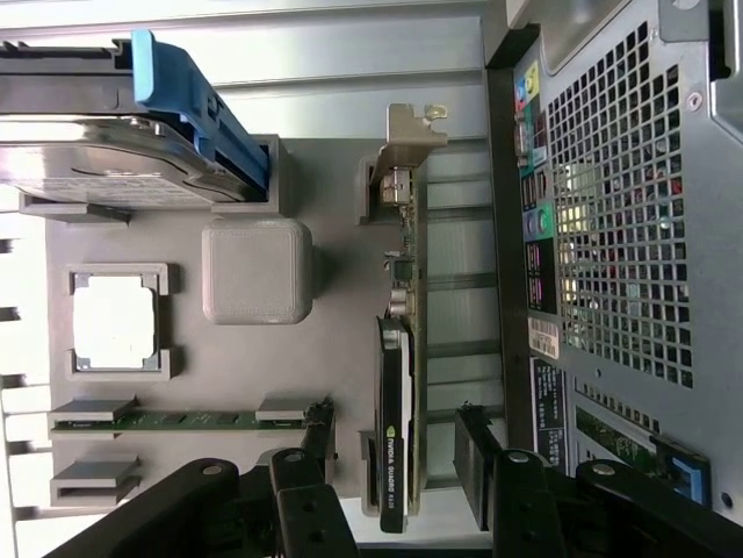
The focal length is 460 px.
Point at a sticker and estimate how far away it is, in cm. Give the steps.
Pixel: (542, 331)
Opposite edges: (543, 320), (543, 353)
Apparent size = 353 - 320 = 33 px
Physical size ≈ 1.8 cm
Distance = focal length × physical size / apparent size = 460 × 1.8 / 33 = 25.1 cm
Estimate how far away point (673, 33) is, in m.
0.11
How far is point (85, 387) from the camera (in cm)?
25.9
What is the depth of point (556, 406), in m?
0.26
